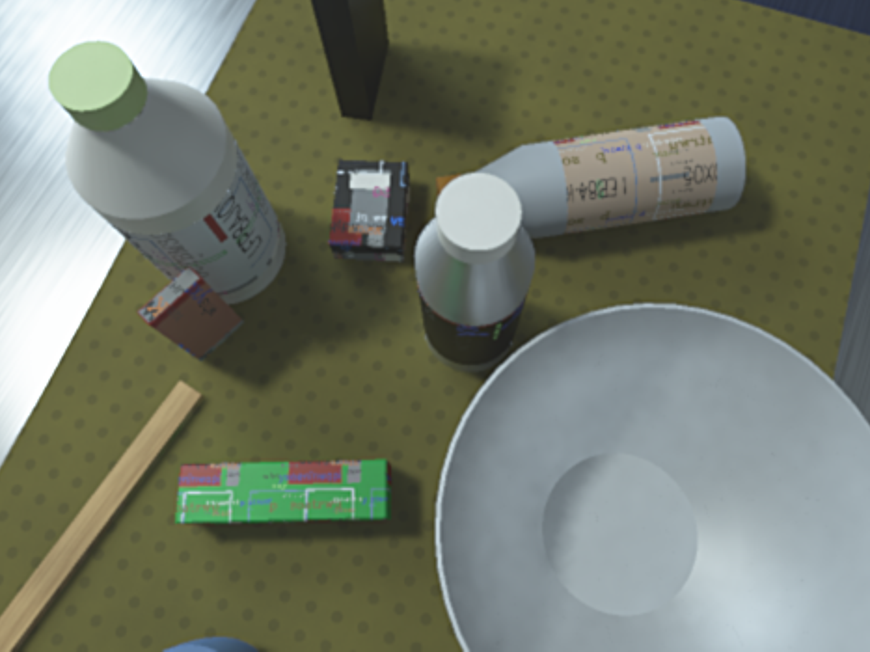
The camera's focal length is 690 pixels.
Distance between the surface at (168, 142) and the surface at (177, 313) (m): 0.086
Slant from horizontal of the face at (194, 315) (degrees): 90
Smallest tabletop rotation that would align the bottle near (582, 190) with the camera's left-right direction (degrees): 9
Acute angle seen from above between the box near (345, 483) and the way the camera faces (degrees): 86
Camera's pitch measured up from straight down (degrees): 17
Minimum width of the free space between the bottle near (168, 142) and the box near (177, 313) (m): 0.005
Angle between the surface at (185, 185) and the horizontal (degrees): 56
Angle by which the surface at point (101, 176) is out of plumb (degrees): 34
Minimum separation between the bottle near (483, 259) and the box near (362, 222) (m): 0.029
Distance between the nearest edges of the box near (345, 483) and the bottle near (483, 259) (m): 0.060
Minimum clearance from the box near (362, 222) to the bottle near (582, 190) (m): 0.017
